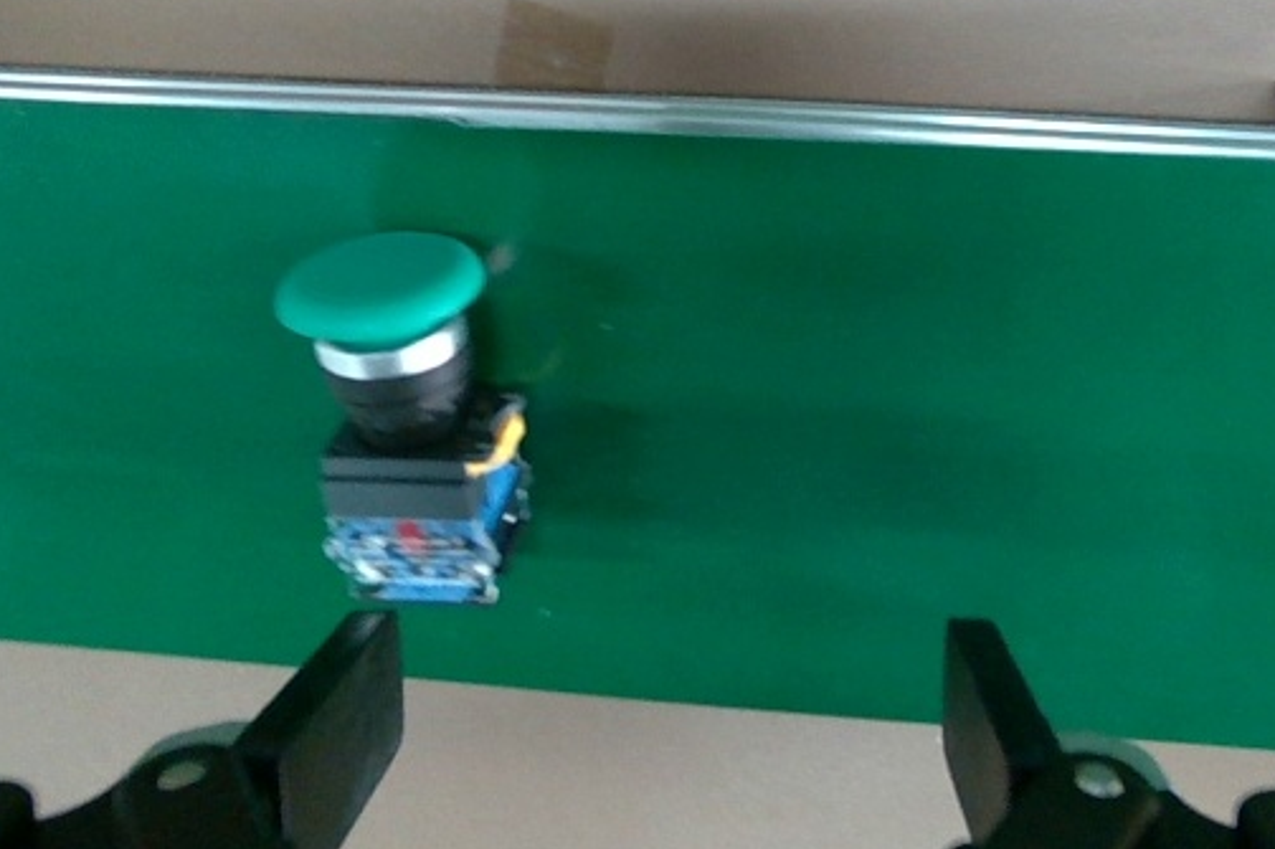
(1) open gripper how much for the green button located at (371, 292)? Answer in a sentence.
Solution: The estimated width of the green button located at (371, 292) is 3.9cm.
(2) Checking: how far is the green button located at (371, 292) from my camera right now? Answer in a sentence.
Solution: From the viewpoint of this photo, the green button located at (371, 292) is 18.6cm away.
